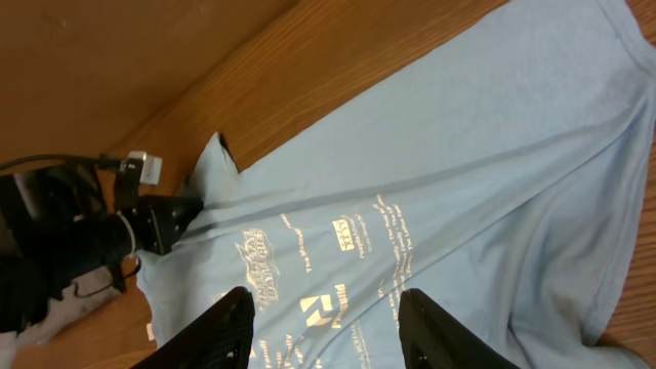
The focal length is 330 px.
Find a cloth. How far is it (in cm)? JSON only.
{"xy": [456, 191], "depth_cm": 34.5}
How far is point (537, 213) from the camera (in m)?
0.309
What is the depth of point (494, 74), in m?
0.335
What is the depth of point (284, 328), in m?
0.432
